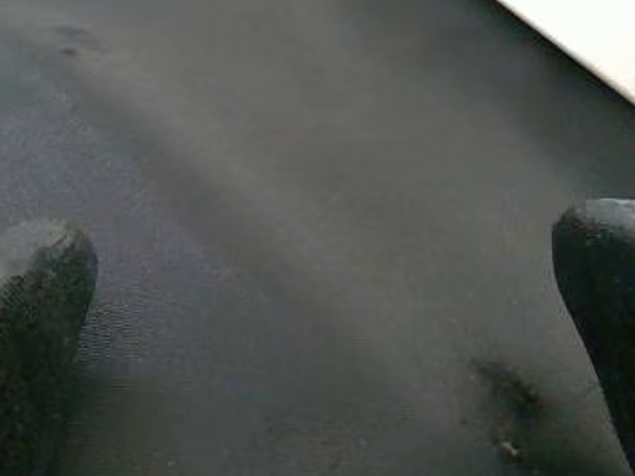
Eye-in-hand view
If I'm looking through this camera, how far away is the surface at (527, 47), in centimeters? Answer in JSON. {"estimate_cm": 16.7}
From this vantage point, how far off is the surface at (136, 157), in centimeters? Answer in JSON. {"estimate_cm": 13.3}
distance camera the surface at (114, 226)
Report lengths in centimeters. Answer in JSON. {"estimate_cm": 12.1}
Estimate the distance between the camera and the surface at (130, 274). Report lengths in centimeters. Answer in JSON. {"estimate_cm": 11.8}
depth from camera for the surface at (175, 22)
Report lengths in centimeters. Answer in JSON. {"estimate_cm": 16.2}
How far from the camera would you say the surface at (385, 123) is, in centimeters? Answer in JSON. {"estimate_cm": 15.0}
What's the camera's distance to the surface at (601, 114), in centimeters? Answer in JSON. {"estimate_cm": 15.5}
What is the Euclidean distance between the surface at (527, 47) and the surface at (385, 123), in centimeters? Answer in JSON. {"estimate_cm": 4.4}
